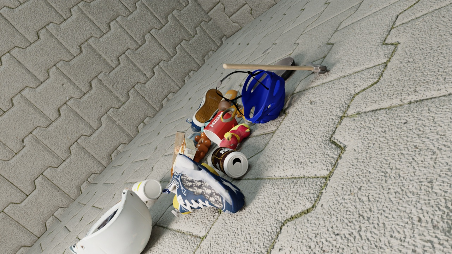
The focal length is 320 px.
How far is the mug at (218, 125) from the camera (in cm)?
117.4
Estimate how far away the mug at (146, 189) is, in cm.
126.5
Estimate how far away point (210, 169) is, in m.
0.902
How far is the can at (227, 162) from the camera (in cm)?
91.6
